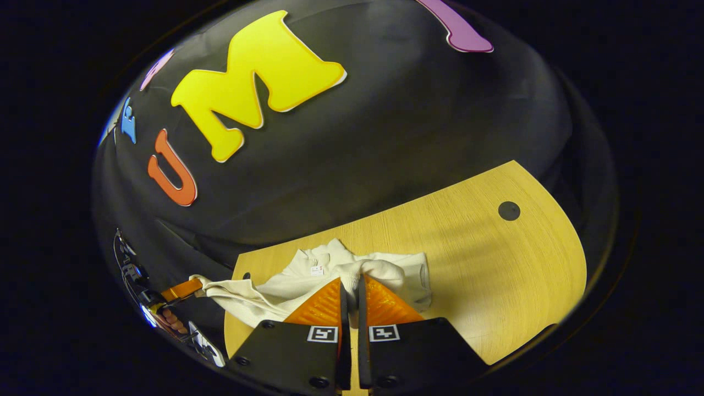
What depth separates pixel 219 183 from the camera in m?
0.38

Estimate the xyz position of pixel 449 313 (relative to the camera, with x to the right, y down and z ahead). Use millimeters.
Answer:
(171, 223, 216)

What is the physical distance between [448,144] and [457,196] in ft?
0.49

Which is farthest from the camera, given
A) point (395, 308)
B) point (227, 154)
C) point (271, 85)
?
point (227, 154)

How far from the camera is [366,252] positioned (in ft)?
1.30

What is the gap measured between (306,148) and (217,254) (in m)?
0.83

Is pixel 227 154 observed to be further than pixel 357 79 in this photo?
Yes

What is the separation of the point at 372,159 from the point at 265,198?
0.953ft

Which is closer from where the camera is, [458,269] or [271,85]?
[271,85]

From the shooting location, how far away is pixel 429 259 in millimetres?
316

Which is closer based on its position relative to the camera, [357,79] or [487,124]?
[357,79]

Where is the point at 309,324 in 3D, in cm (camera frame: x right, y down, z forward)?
(-2.3, 7.2, 6.9)

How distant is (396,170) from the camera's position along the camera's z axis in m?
0.38

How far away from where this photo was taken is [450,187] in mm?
414

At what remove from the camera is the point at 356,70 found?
21.6 cm

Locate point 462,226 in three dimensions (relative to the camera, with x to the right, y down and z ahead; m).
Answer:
(0.238, 0.058, 0.328)

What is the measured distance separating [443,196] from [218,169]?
1.908 feet

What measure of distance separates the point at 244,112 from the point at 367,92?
9.23 inches

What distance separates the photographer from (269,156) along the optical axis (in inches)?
13.13

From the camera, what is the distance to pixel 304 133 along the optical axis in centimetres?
30.3

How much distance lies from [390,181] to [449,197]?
15.9 cm

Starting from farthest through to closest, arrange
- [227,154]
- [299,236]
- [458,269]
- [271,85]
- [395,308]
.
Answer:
[299,236]
[227,154]
[458,269]
[271,85]
[395,308]

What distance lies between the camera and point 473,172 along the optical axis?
386mm
